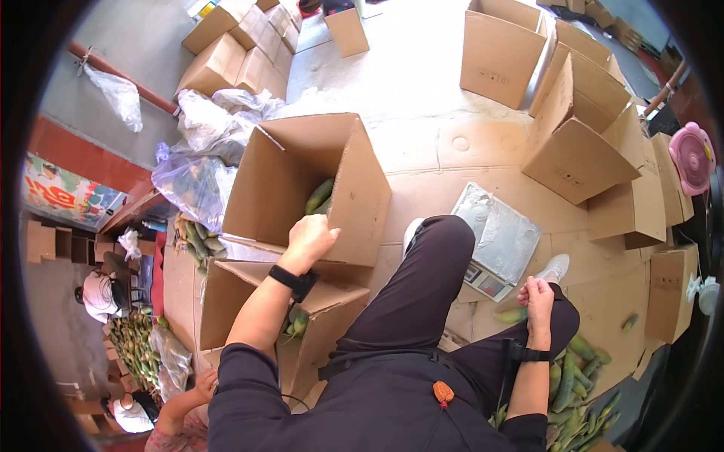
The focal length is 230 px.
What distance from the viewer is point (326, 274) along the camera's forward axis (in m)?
0.811

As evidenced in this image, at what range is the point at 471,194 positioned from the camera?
0.762 m

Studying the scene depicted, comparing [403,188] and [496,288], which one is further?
[403,188]

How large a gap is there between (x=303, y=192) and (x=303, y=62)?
43.35 inches

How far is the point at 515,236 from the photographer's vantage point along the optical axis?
0.691m

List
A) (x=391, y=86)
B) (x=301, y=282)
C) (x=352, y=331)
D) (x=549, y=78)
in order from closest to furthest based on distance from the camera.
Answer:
(x=301, y=282) → (x=352, y=331) → (x=549, y=78) → (x=391, y=86)

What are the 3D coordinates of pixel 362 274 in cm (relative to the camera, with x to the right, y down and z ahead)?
(-4.4, 18.9, 89.3)

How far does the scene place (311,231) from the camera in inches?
15.13

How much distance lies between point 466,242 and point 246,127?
1029 mm

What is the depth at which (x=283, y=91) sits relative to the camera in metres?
1.205

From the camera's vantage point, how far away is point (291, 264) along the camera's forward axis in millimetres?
341

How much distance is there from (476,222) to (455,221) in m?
0.363

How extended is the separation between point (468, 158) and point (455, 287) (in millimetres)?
663

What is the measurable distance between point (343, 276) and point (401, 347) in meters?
0.487

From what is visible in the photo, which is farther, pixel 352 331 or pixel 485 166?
pixel 485 166

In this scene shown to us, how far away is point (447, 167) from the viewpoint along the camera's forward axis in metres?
0.903

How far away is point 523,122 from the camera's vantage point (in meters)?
0.869

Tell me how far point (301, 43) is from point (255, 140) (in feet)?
4.885

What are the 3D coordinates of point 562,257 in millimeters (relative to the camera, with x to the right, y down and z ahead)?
(761, 128, 703)

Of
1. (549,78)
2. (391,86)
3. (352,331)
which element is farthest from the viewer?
(391,86)

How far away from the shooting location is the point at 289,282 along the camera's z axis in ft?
1.102

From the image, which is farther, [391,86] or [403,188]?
[391,86]

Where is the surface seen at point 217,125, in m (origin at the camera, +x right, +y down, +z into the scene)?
(-0.653, -0.421, 0.743)
